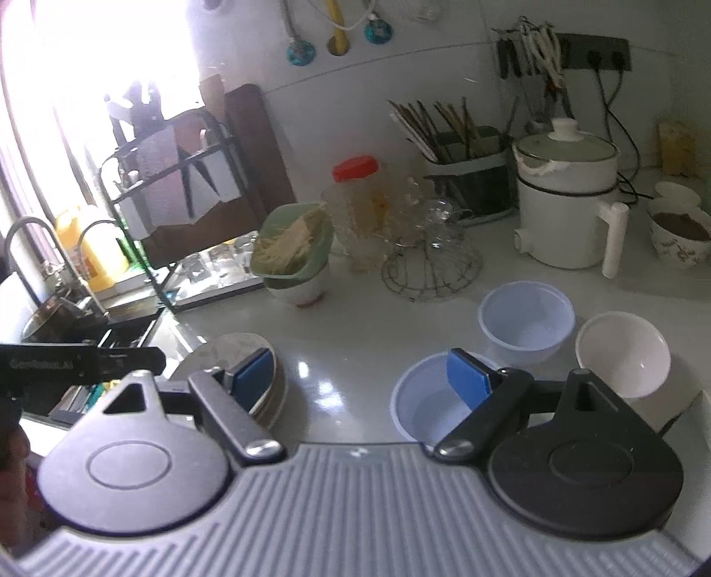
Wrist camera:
Q: Which is nearest the camera out of the spot at pixel <528, 488> and the spot at pixel <507, 24>?
A: The spot at pixel <528, 488>
Q: checking depth order, the spot at pixel <213, 356> or the spot at pixel <583, 178> nearer the camera?
A: The spot at pixel <583, 178>
Q: Tell me how far into the scene the spot at pixel <119, 289> sits, measured from the camera. Measure in inches.
A: 33.1 inches
Q: How distant is the spot at pixel <583, 178> from the spot at pixel <119, 289> (inches)?
A: 46.8 inches
Q: the spot at pixel <153, 165> further than 40 inches from cam
A: No
Q: Work out how far the spot at pixel <253, 207> is from the camera's viewpoint. Measure in inches.
A: 21.6 inches
Q: What's the distance between the spot at pixel <528, 488> and the spot at pixel <213, 356> (inches)?
A: 19.0 inches
